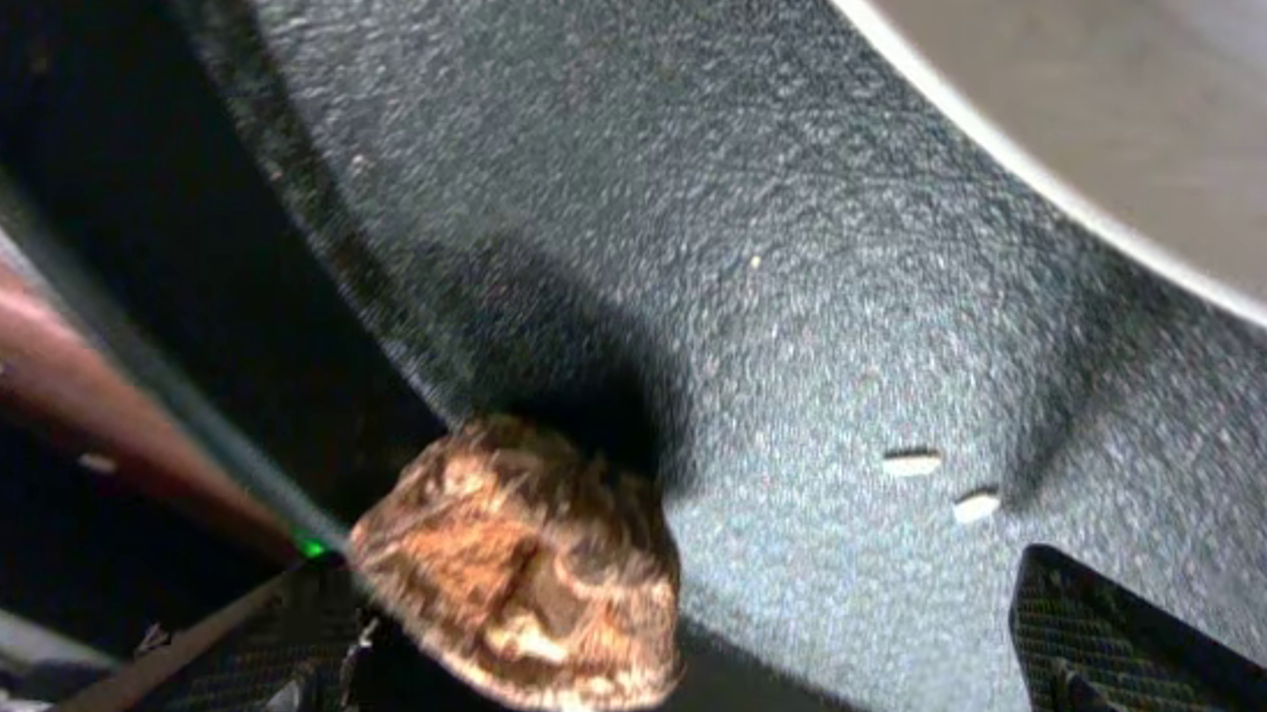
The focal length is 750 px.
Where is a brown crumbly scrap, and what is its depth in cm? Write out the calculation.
Pixel: (516, 555)
Edges: (390, 493), (673, 645)
Size in the image = √((673 − 390)² + (645 − 493)²) = 321 px
Real size ≈ 4.2 cm
Depth = focal length × real size / size in the image = 750 × 4.2 / 321 = 9.8 cm
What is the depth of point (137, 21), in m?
0.075
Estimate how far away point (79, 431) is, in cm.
13.9
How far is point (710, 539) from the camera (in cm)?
11.9
